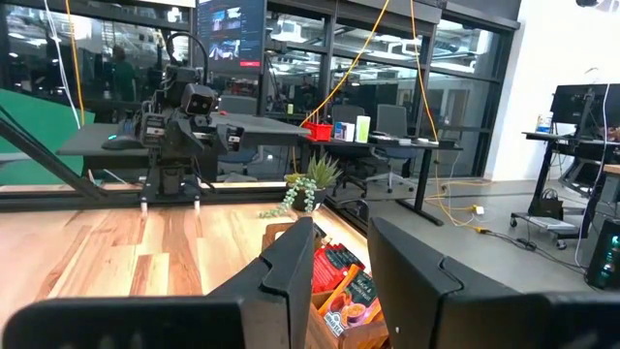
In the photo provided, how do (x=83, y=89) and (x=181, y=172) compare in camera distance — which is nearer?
(x=181, y=172)

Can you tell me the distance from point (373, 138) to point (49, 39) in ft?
9.989

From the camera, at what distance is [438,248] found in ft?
8.410

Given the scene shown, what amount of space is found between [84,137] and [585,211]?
331.8 cm

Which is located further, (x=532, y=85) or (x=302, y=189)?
(x=532, y=85)

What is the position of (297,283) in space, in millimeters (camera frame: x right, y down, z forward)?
(-4, 24, 69)

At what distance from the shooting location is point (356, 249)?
58.1cm

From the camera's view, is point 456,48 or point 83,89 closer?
point 83,89

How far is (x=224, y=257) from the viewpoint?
50.9 cm

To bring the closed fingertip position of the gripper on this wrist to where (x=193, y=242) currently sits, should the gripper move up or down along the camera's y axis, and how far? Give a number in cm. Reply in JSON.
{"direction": "down", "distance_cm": 10.1}

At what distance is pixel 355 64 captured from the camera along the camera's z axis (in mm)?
3895

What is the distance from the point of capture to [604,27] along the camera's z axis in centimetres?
426.1

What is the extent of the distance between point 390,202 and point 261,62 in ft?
9.276

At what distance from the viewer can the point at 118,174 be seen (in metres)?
0.925

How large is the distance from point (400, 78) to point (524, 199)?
2.283 meters

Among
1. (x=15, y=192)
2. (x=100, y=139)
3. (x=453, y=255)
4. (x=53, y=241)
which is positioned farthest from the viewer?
(x=453, y=255)

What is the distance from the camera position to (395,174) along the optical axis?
13.753 feet

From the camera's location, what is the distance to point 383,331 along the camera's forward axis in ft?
0.923

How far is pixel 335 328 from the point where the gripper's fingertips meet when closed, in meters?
0.231

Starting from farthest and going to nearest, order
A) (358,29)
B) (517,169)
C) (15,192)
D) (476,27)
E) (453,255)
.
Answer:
(517,169) > (476,27) > (358,29) > (453,255) > (15,192)

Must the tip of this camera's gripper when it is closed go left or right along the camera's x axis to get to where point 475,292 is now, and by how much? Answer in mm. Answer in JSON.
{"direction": "right", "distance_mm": 19}

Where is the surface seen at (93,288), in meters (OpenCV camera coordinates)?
(-0.286, 0.147, 0.400)

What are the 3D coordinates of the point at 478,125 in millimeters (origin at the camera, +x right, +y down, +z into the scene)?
(2506, -756, 4820)

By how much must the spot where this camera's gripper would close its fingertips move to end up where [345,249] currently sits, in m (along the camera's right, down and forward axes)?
(0.028, 0.079, 0.301)

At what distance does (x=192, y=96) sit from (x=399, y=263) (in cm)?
55.7

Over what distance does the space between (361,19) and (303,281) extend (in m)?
4.045

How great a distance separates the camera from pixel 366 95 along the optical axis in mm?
4051
